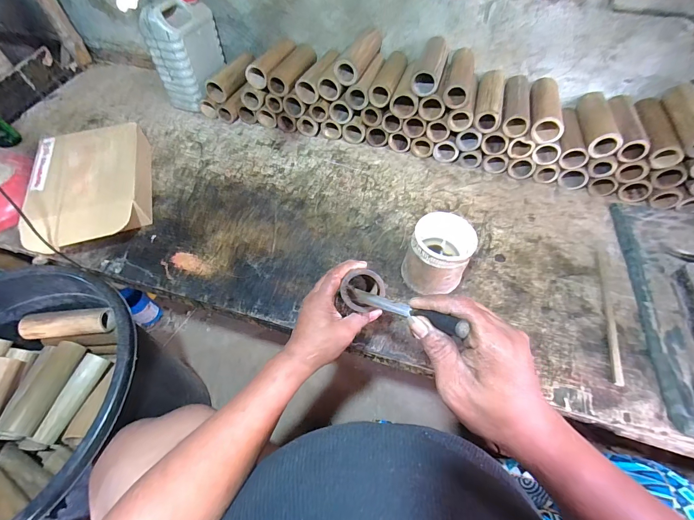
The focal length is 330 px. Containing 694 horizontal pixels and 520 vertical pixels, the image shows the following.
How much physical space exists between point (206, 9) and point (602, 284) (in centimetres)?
110.1

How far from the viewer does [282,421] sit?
93.9 centimetres

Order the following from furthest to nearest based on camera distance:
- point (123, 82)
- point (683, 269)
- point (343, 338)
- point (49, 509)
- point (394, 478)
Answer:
point (123, 82)
point (683, 269)
point (49, 509)
point (343, 338)
point (394, 478)

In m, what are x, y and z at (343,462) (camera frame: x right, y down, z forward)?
(-0.003, 0.191, 0.314)

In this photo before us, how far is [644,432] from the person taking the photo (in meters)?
0.47

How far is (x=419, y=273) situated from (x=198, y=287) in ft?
1.32

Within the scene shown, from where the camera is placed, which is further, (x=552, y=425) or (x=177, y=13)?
(x=177, y=13)

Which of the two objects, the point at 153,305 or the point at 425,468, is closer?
the point at 425,468

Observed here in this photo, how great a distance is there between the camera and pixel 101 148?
725 mm

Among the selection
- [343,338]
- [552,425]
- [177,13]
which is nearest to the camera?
[552,425]

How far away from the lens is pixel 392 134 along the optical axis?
0.80 m

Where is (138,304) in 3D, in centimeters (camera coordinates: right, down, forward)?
(-67.1, 14.2, 107.1)

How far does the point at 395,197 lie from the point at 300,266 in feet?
0.88

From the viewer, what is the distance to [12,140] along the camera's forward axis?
0.87 m

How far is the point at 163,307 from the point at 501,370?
122.7 cm

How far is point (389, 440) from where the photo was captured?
1.114ft

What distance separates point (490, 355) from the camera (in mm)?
236

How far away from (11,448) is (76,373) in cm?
21.1

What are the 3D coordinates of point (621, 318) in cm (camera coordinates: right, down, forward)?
(47.1, 10.1, 57.0)

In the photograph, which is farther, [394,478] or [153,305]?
[153,305]

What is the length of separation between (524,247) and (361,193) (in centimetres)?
35.4

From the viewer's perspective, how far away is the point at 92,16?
40.51 inches

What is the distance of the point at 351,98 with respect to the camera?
759 millimetres
